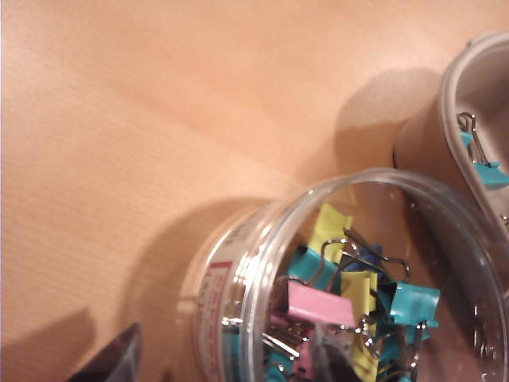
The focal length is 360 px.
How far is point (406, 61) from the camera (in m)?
0.218
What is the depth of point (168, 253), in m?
0.142
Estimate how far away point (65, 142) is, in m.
0.136
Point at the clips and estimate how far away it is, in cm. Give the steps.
Location: (341, 298)
Opposite edges: (279, 294), (353, 322)
Apparent size = √((353 - 279)² + (322 - 294)²) = 79 px
Real size ≈ 2.7 cm
Distance = focal length × real size / apparent size = 360 × 2.7 / 79 = 12.3 cm
